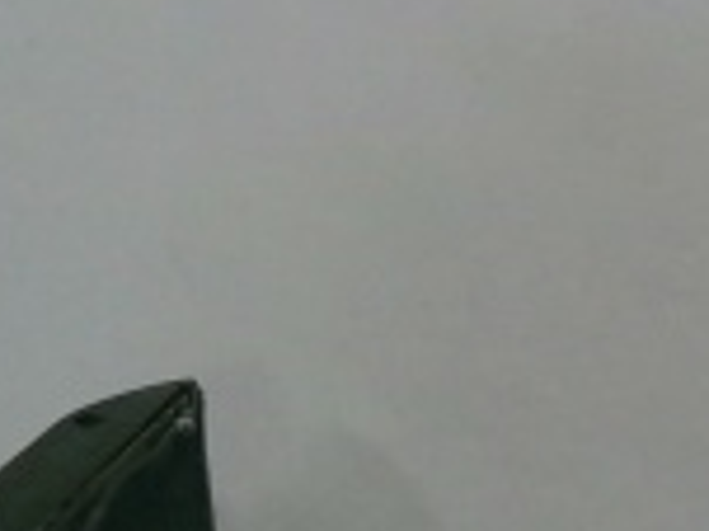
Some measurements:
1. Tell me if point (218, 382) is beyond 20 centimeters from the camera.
no
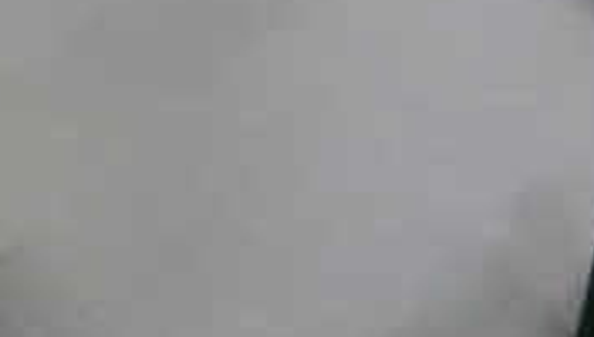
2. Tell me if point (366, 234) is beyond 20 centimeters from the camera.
no
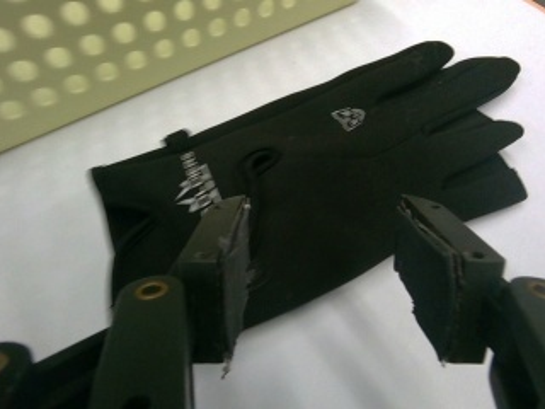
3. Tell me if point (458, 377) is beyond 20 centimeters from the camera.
no
